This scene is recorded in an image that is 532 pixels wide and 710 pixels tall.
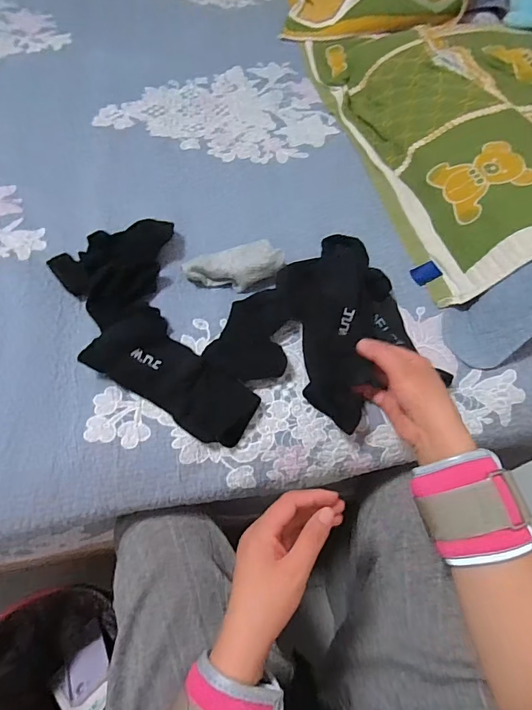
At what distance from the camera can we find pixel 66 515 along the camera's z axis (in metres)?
0.442

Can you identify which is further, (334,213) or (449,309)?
(334,213)

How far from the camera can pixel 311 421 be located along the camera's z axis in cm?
46.7

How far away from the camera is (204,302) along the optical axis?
1.757 ft

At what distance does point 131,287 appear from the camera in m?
0.516

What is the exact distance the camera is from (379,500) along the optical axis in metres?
0.523

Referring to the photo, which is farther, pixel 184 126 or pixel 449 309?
pixel 184 126

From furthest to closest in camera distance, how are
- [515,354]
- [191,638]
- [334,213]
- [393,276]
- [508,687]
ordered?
1. [334,213]
2. [393,276]
3. [515,354]
4. [191,638]
5. [508,687]

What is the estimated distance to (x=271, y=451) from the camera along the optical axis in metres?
0.461

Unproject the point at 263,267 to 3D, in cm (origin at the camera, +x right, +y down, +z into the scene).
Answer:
(-0.3, -10.9, 53.3)

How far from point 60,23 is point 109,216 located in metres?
0.573

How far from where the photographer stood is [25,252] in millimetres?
560

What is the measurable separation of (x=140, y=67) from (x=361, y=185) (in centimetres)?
49.4

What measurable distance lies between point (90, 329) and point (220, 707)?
15.15 inches

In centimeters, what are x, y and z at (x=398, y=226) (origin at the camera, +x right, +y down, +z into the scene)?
(19.4, -18.9, 62.7)

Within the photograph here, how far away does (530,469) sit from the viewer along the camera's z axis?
50.5 cm

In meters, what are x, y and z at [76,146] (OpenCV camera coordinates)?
(-0.299, -0.328, 0.674)

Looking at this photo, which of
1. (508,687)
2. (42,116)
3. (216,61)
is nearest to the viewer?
(508,687)

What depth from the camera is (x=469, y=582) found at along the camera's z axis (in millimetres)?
360

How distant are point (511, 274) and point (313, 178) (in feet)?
1.079

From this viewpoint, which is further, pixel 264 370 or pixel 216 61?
pixel 216 61

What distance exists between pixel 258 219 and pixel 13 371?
0.380 meters

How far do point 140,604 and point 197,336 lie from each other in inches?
11.43
